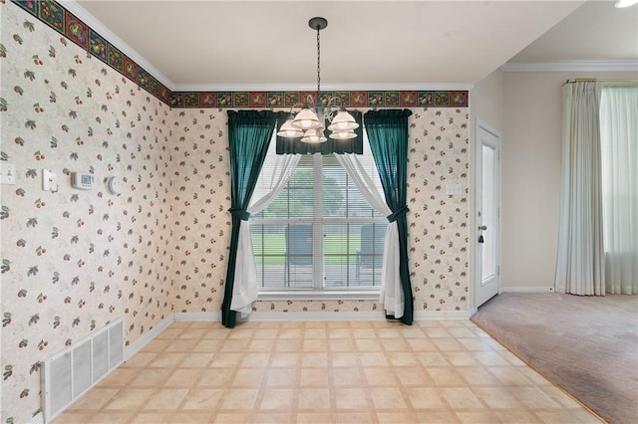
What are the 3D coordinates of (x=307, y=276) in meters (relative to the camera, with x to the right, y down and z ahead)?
(-0.13, 0.74, 3.59)

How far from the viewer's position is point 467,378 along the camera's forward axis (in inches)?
91.3

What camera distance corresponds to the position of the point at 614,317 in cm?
337

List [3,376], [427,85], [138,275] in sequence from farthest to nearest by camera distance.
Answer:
[427,85] → [138,275] → [3,376]

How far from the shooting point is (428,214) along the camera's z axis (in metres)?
3.49

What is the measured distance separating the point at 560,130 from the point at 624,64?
112cm

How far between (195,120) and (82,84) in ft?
4.35

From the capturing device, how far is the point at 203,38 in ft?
8.08

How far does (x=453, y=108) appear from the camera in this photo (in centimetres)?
347

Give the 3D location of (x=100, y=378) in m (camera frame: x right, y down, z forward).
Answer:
(-1.63, 1.25, 2.32)

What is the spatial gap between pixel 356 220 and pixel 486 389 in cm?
194

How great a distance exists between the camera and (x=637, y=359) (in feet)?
8.20

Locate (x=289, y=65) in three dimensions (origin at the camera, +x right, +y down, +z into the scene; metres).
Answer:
(-0.28, -1.40, 2.96)

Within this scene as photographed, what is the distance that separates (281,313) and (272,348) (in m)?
0.69

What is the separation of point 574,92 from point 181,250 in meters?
5.34

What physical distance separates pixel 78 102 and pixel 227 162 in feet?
4.91

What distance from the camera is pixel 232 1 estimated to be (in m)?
2.02

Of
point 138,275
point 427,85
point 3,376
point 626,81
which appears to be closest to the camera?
point 3,376

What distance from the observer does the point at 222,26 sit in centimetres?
229

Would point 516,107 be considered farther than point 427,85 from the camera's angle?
Yes

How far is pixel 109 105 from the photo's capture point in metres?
2.45

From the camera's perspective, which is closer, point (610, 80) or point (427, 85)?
point (427, 85)

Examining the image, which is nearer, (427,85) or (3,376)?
(3,376)
